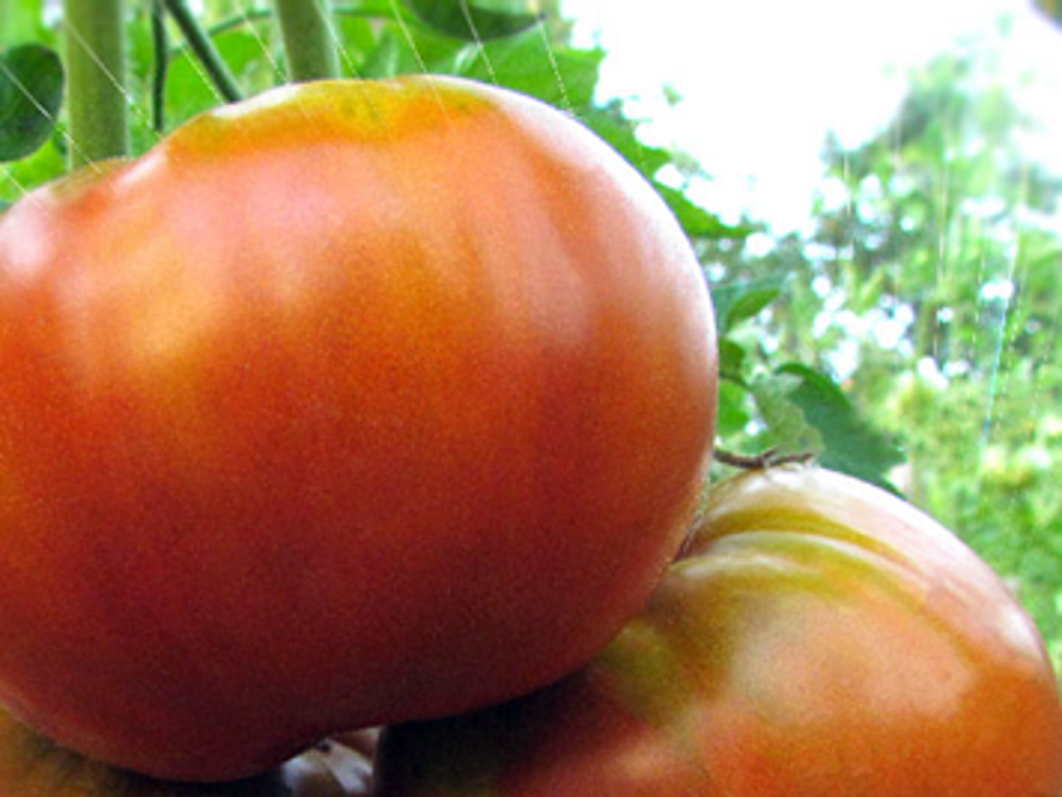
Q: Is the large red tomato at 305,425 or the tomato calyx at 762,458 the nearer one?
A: large red tomato
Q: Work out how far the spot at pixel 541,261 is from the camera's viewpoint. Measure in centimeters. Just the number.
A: 21.1
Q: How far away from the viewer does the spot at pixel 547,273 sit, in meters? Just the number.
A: 0.211
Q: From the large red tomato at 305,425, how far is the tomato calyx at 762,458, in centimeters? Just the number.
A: 11.5
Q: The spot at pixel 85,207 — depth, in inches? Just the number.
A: 8.4
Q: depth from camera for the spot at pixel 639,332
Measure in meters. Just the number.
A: 0.218
